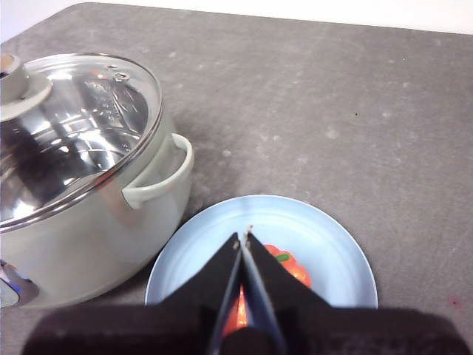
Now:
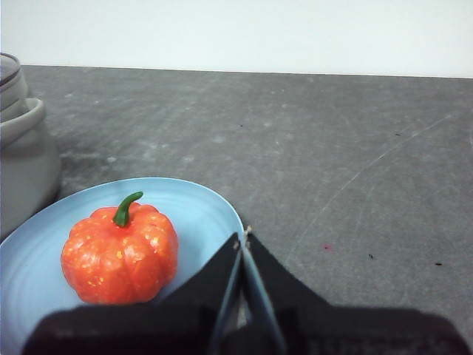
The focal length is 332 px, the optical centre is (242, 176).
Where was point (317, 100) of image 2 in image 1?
[446, 78]
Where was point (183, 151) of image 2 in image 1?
[296, 147]
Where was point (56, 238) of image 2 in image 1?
[194, 249]
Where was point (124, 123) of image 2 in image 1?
[232, 101]
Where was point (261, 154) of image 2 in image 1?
[381, 160]
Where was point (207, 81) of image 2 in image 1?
[313, 39]
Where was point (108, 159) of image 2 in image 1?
[223, 152]
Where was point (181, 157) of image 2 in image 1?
[294, 157]
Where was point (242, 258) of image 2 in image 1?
on the gripper
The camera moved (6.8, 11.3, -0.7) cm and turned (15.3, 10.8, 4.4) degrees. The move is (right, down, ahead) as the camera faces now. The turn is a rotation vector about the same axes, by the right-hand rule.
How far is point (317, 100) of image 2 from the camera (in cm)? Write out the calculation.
In image 1: (446, 78)
Lens distortion: small
Without the rotation = (446, 78) rotated by (-15.3, -10.8, -4.4) degrees = (358, 163)
Disparity in y = 163 − 100 = 63 px
Pixels from centre = 163 − 176 = -13 px
Depth = (focal length × move down − pixels from centre × move ahead) ÷ disparity = (332 × 11.3 − (-13) × (-0.7)) ÷ 63 = (3751.6 − 9.1) ÷ 63 = 3742.5 ÷ 63 = 59.4 cm
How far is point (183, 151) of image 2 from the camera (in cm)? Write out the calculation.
In image 1: (296, 147)
Lens distortion: small
Without the rotation = (296, 147) rotated by (-15.3, -10.8, -4.4) degrees = (234, 235)
Disparity in y = 235 − 151 = 84 px
Pixels from centre = 235 − 176 = 59 px
Depth = (focal length × move down − pixels from centre × move ahead) ÷ disparity = (332 × 11.3 − 59 × (-0.7)) ÷ 84 = (3751.6 − (-41.3)) ÷ 84 = 3792.9 ÷ 84 = 45.2 cm
